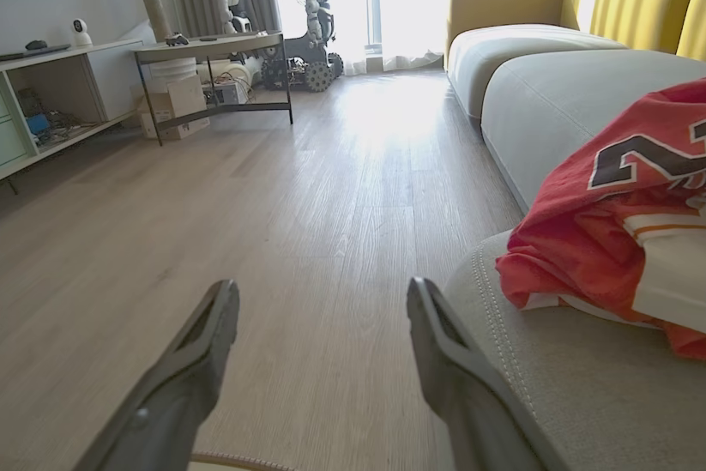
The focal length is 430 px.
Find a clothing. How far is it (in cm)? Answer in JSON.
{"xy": [657, 239], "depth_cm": 26.3}
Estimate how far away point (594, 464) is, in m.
0.244
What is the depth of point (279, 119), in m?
2.636
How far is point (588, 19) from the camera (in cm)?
209.0
